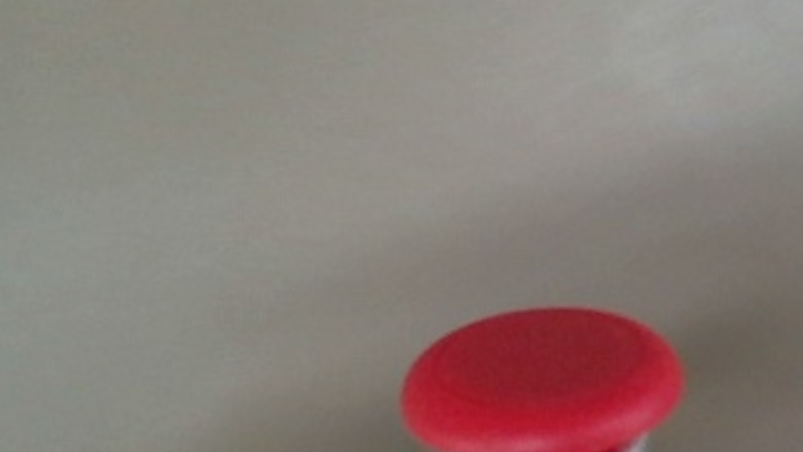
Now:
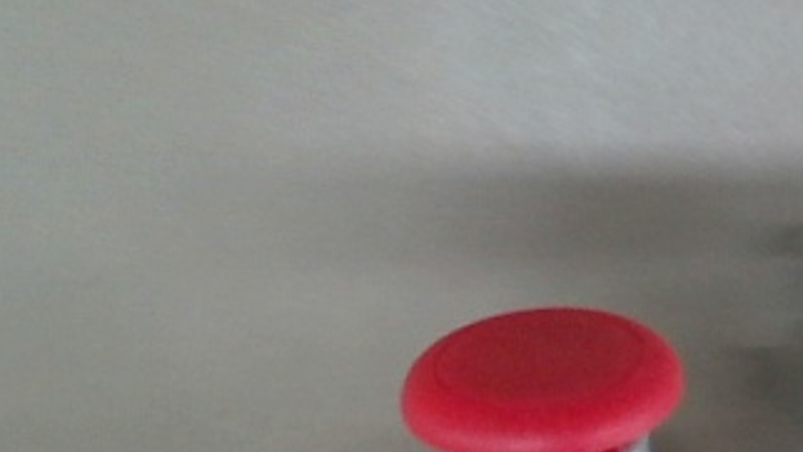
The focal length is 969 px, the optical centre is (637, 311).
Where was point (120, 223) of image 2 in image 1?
out of view
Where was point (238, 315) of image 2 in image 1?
out of view
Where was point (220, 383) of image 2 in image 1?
out of view
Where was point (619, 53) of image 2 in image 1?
out of view
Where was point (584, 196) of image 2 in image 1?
out of view
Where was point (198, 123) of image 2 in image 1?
out of view
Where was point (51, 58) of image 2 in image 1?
out of view
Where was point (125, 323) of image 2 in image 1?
out of view
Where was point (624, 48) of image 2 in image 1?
out of view
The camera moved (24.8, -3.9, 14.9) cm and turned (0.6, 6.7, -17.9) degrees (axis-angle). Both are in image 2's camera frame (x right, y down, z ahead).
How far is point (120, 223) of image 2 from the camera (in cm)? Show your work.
In image 1: out of view, so can't triangulate
Depth by eye: about 29.1 cm
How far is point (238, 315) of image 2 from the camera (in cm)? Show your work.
In image 1: out of view, so can't triangulate
Depth by eye: about 29.6 cm
